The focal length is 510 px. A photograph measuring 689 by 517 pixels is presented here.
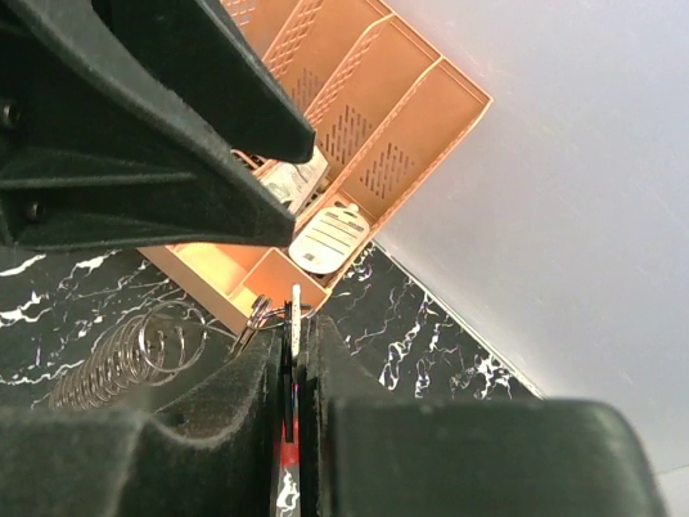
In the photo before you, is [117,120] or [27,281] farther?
[27,281]

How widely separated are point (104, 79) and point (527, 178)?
642 mm

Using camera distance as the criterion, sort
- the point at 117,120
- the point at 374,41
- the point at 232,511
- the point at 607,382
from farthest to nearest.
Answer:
1. the point at 607,382
2. the point at 374,41
3. the point at 117,120
4. the point at 232,511

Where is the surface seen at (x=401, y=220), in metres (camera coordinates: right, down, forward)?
(0.088, -0.059, 0.794)

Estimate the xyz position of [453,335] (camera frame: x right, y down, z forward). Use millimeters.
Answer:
(164, 116, 772)

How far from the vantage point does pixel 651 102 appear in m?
0.574

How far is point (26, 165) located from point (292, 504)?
46.8 centimetres

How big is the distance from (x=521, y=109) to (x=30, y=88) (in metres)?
0.618

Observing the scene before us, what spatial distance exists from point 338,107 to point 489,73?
20.4cm

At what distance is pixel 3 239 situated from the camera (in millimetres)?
134

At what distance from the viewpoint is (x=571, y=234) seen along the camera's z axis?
0.683m

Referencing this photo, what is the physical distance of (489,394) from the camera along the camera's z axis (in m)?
0.742

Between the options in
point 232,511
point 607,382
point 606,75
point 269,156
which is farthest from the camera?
point 607,382

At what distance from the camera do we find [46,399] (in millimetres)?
441

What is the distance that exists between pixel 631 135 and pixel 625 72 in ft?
0.236

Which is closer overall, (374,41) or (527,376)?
(374,41)

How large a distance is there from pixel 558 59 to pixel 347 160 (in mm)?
307

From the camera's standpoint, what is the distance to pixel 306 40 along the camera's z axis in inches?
26.70

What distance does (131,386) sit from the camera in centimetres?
49.0

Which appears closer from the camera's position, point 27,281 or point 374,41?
point 27,281

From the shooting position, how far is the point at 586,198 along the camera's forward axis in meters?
0.652

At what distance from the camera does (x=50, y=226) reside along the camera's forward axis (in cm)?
14.1

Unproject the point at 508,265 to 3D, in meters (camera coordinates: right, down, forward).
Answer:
(0.238, 0.011, 0.745)
